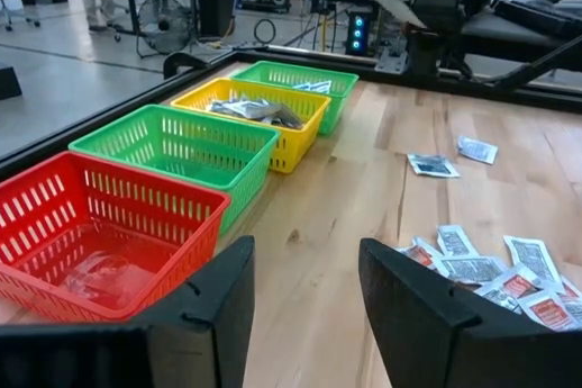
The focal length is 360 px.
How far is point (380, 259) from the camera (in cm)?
9.0
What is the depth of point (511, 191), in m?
0.411
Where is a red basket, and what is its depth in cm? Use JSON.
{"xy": [83, 237], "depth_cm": 30.6}
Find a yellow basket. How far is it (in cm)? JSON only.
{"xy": [220, 84], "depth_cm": 51.0}
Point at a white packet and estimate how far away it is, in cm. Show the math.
Position in the image: (452, 240)
Edge pixels: (437, 240), (469, 240)
Size in the image = 469 − 437 = 32 px
True size ≈ 3.0 cm
Distance from the camera = focal length × true size / size in the image = 360 × 3.0 / 32 = 33.8 cm
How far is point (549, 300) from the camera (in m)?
0.268
